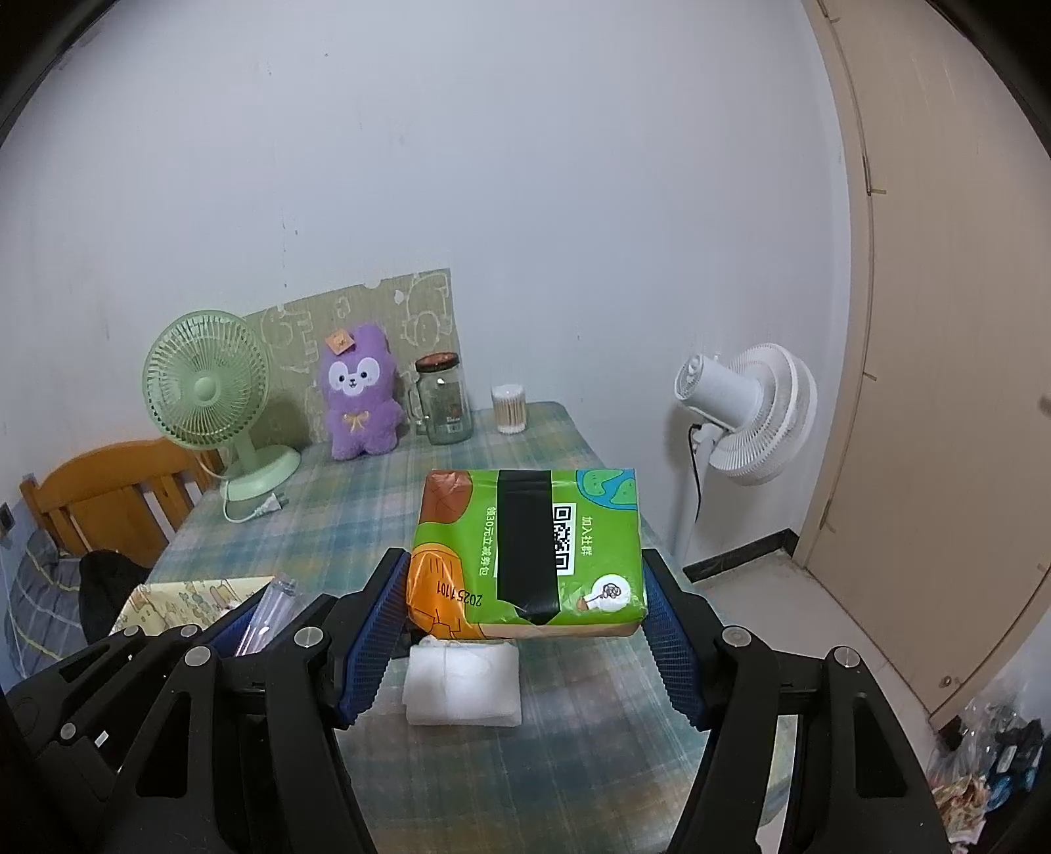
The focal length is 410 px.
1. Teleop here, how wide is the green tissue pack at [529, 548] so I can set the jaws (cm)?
6.7cm or so.
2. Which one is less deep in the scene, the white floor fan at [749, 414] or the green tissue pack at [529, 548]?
The green tissue pack is nearer.
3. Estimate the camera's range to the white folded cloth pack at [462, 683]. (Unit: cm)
The camera is 26.7cm from the white folded cloth pack at [462, 683].
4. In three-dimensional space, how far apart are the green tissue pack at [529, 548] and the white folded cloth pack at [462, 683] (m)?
About 0.216m, straight-line.
